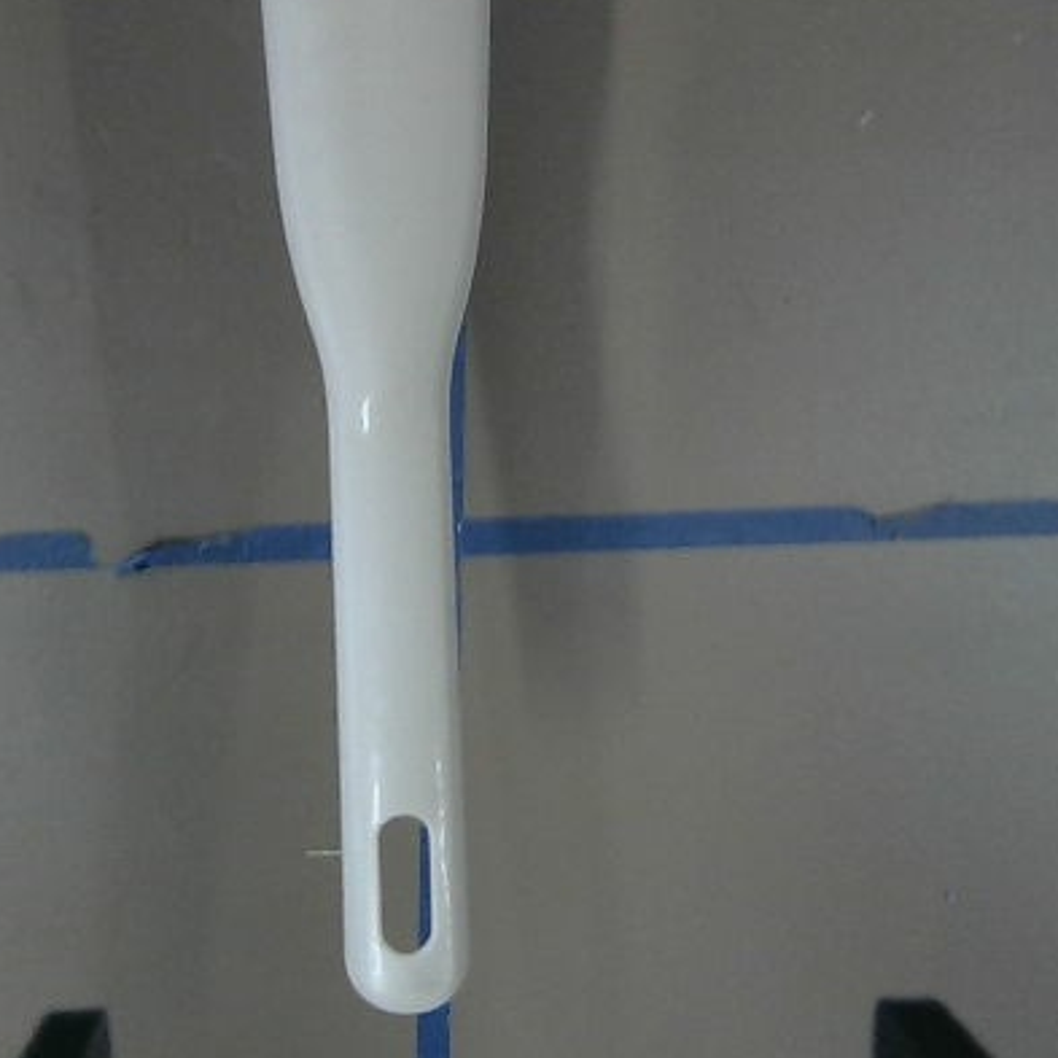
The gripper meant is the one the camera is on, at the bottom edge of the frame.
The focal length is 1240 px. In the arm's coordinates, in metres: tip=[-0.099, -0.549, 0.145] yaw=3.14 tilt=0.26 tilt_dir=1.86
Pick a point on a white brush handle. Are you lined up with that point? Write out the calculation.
White brush handle: pixel (372, 20)
Spot straight below the gripper: (426, 760)
Error right in the image ≈ -0.006 m
Error up in the image ≈ 0.129 m
Image right, in the arm's axes = (cos(yaw), sin(yaw)) = (cos(3.14), sin(3.14)) = (-1.000, 0.002)
Image up, in the arm's axes = (-sin(yaw), cos(yaw)) = (-0.002, -1.000)
Move = error right · image right + error up · image up = -0.006 · (-1.000, 0.002) + 0.129 · (-0.002, -1.000) = (0.006, -0.129) m
Goal = tip + move = (-0.099, -0.549) + (0.006, -0.129) = (-0.093, -0.678) m
Distance to move = √(0.006² + (-0.129)²) = 0.129 m
Lined up (within 0.02 m)? 0.129 ≥ 0.02, so no
